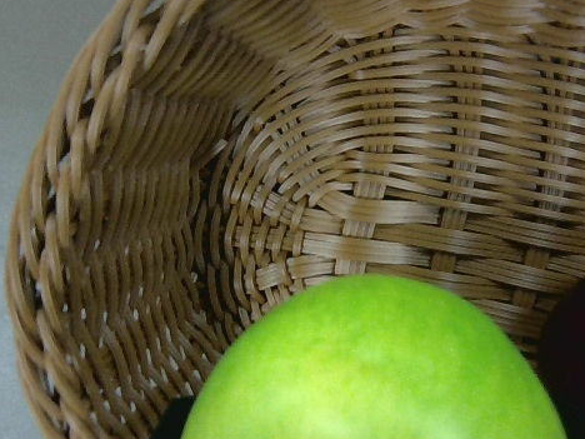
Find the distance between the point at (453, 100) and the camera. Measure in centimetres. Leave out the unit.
20.6
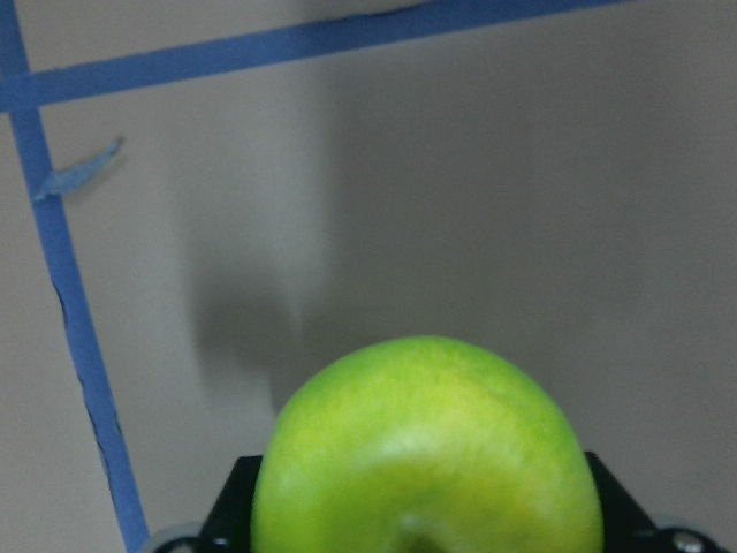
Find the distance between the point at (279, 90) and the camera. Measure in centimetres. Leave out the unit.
15.8
